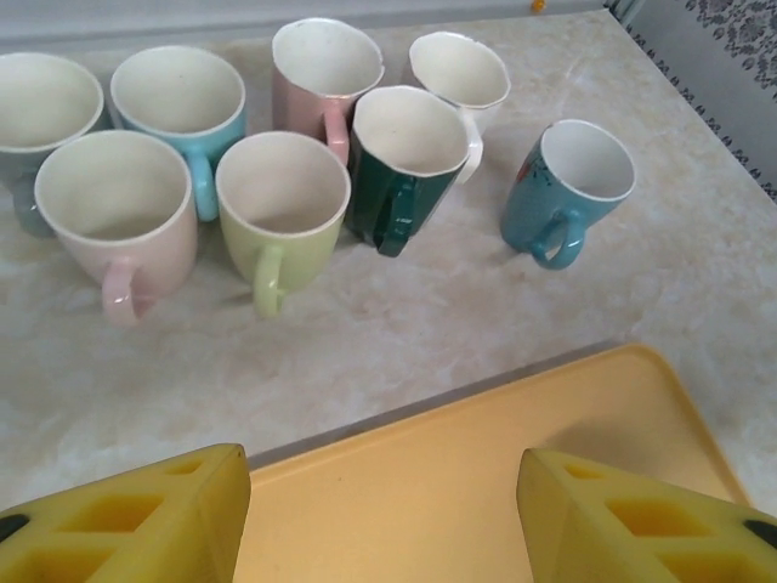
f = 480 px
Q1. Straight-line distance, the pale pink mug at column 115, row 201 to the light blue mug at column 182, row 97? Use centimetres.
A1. 9.1 cm

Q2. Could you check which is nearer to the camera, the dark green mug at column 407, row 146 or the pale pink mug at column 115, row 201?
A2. the pale pink mug

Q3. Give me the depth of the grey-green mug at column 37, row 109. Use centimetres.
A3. 30.4 cm

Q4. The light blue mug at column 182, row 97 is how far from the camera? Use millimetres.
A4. 341 mm

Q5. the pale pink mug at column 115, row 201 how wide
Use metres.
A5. 0.079 m

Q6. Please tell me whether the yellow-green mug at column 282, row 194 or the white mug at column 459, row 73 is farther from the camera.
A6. the white mug

